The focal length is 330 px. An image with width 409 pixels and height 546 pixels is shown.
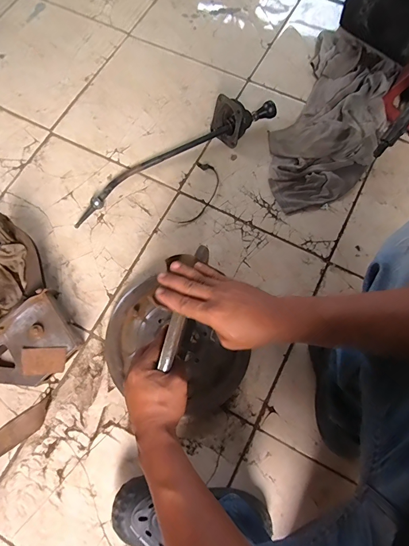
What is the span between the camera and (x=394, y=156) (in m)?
0.837

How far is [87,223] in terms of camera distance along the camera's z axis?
2.709 ft

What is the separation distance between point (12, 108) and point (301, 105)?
2.557 ft

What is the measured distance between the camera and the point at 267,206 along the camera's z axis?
82.7 centimetres

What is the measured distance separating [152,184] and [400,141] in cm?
64.1

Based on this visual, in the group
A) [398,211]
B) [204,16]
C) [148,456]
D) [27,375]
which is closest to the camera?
[148,456]

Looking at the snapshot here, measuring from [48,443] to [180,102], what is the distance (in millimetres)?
884

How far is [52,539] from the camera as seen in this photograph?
2.062ft

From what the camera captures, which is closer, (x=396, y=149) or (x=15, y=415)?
(x=15, y=415)

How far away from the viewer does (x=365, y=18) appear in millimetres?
907

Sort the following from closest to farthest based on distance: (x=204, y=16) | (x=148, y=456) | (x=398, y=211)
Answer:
(x=148, y=456)
(x=398, y=211)
(x=204, y=16)

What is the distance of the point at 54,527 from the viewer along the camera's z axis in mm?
635

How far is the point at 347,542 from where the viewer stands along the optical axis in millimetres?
344

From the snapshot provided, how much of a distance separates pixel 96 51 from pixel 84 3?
0.182 meters

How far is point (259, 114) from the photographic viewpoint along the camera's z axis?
86.4 centimetres

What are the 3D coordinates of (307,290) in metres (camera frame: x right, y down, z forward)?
(0.236, 0.040, 0.766)

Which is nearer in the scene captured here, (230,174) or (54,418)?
(54,418)

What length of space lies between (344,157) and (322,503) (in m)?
0.745

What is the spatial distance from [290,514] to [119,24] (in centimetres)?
130.0

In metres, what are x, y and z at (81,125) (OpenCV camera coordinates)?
(-0.330, -0.397, 0.902)

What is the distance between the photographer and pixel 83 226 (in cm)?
82.4

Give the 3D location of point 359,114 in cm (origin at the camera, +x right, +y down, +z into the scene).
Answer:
(38.9, -39.7, 83.8)
